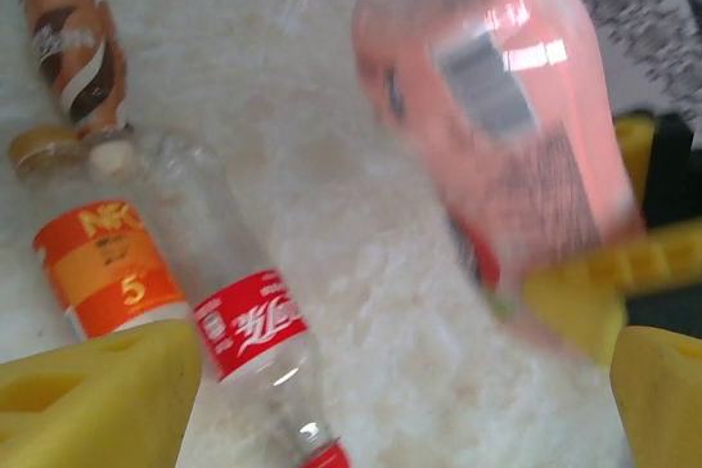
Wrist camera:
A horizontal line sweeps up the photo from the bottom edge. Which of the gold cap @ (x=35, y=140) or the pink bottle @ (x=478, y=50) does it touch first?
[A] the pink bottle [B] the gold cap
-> B
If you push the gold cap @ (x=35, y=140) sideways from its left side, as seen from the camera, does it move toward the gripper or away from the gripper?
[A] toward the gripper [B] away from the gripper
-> A
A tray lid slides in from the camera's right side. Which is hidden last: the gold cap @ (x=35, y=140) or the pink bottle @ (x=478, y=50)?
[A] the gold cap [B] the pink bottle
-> A
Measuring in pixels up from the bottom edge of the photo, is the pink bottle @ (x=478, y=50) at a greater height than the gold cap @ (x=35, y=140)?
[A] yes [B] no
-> A
